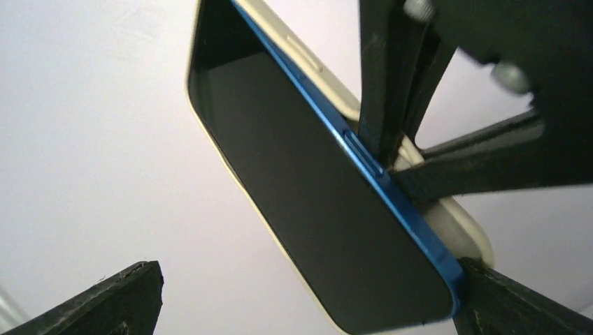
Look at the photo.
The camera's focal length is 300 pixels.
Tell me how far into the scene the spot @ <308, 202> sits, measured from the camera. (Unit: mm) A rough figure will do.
122 mm
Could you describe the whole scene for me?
A tilted, roughly rectangular object with a black face, pale rim and blue strip fills the middle of the view. Black mechanical parts reach in from the upper right and touch it, and more dark shapes show at the bottom corners. The background is plain, pale grey and blurry.
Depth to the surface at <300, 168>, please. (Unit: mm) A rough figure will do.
116 mm
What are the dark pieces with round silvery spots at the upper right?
Black gripper parts, seemingly with metal fasteners
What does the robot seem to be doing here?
It seems to be gripping or handling an object in front of a pale background.
